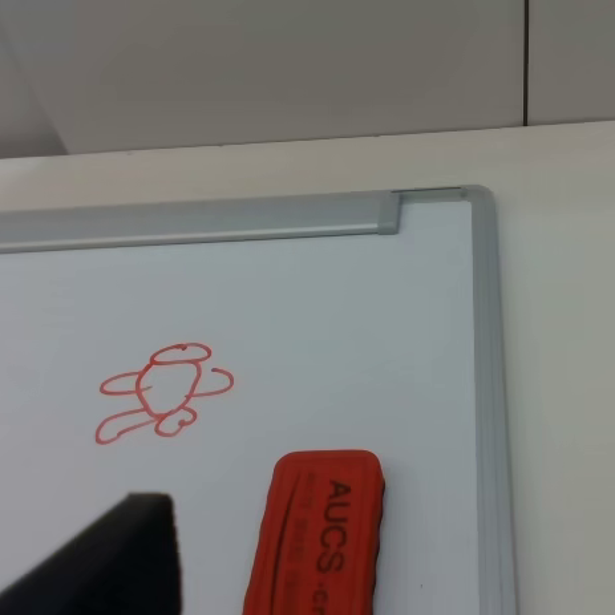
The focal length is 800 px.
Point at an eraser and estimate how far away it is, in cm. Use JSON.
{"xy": [312, 581], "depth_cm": 37.8}
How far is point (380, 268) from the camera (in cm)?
56.5
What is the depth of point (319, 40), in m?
0.649
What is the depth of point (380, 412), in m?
0.473
